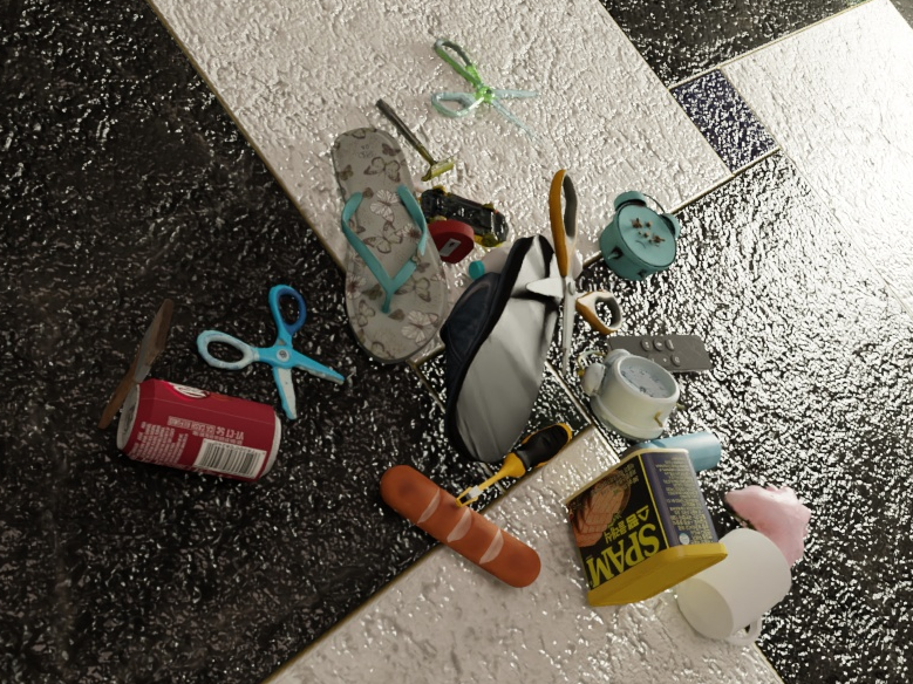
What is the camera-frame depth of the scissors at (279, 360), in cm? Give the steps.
Edges: (277, 284), (342, 383)
True size across the view: about 10.4 cm
Size in pixels = sqrt((342 - 277)^2 + (383 - 284)^2) = 118 px
Focal length: about 1080 px
Distance from the camera = focal length * true size / size in pixels = 1080 * 10.4 / 118 = 95.2 cm
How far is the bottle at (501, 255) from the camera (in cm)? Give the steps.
Edges: (469, 263), (582, 264)
True size across the view: about 11.9 cm
Size in pixels = sqrt((582 - 469)^2 + (264 - 263)^2) = 113 px
Distance from the camera = focal length * true size / size in pixels = 1080 * 11.9 / 113 = 113.7 cm
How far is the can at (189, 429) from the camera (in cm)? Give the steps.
Edges: (120, 414), (278, 449)
True size across the view: about 12.6 cm
Size in pixels = sqrt((278 - 120)^2 + (449 - 414)^2) = 162 px
Distance from the camera = focal length * true size / size in pixels = 1080 * 12.6 / 162 = 84.0 cm
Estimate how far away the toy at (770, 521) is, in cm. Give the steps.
Edges: (731, 490), (800, 559)
True size across the view: about 10.4 cm
Size in pixels = sqrt((800 - 731)^2 + (559 - 490)^2) = 98 px
Distance from the camera = focal length * true size / size in pixels = 1080 * 10.4 / 98 = 114.6 cm
